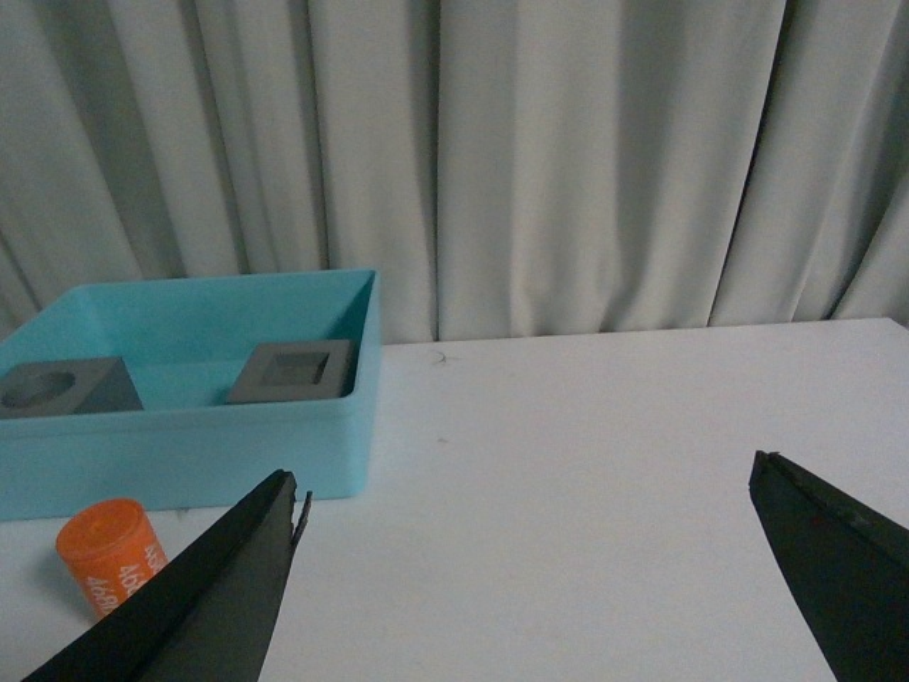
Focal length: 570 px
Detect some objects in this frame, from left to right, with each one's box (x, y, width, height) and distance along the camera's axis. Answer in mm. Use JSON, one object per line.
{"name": "gray foam block", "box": [0, 357, 142, 62], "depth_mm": 453}
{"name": "orange pill bottle", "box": [55, 499, 113, 119], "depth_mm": 316}
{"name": "gray foam block", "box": [226, 340, 128, 64], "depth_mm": 480}

